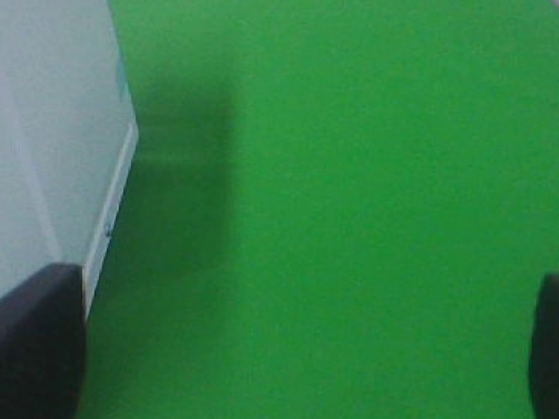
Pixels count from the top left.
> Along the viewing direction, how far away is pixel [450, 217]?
It's roughly 19.1 inches from the lens.
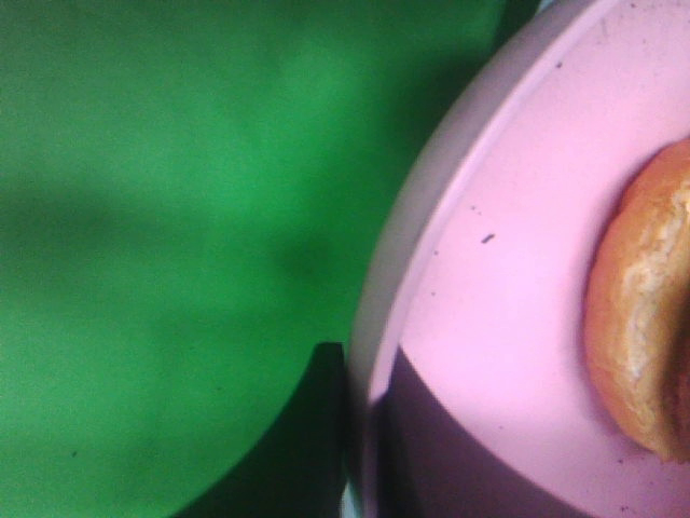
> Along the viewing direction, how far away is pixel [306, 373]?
It's roughly 3.9 inches from the lens.
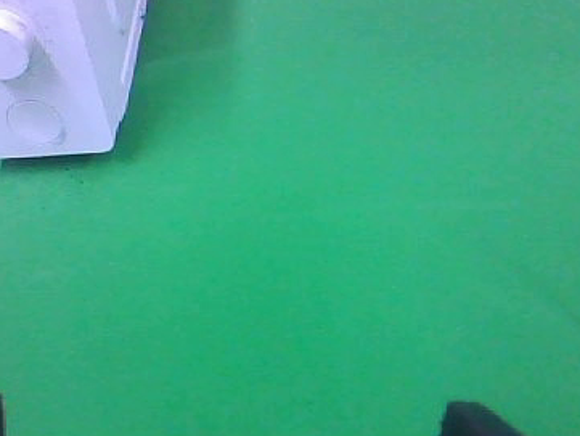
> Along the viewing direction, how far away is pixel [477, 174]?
It's roughly 20.3 inches from the lens.
